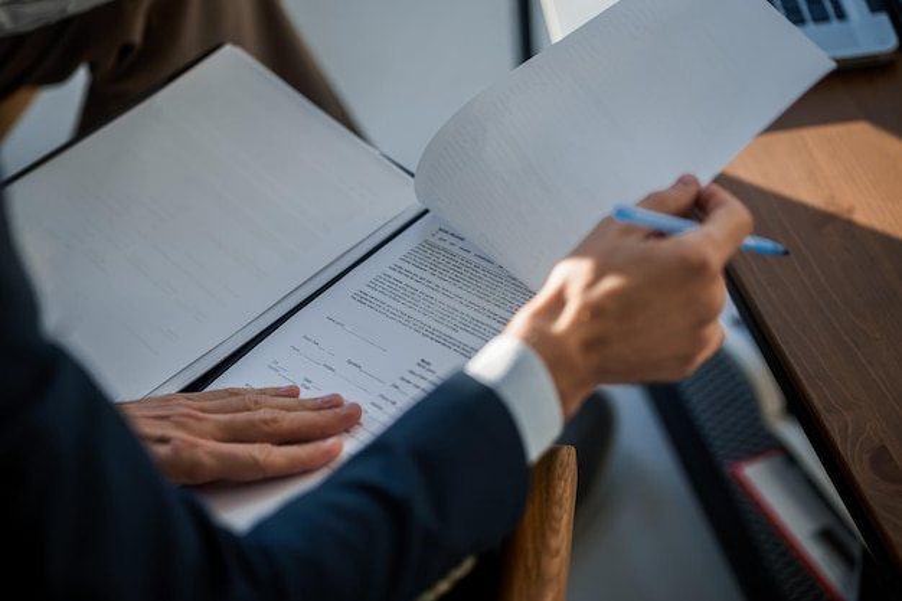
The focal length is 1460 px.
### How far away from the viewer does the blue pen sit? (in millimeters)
About 1010 mm

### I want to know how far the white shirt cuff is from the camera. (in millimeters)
About 924 mm

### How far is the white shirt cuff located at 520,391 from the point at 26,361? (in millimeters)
About 310 mm

